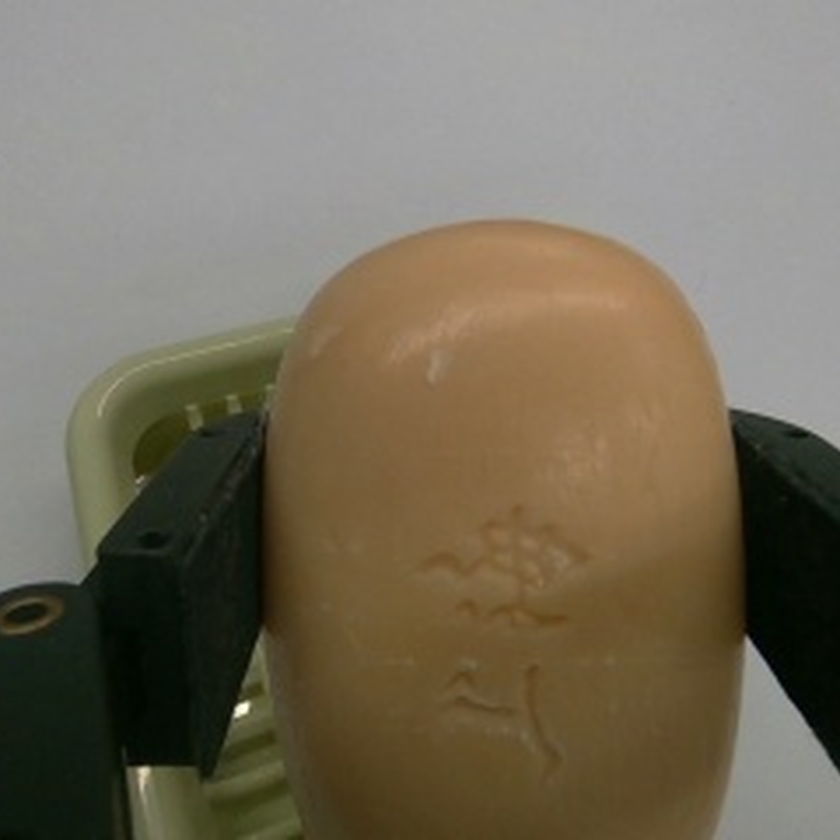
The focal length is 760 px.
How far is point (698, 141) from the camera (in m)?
0.258
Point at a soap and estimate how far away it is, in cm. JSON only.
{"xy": [502, 519], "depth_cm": 7.5}
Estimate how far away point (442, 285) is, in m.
0.080
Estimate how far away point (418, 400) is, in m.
0.077
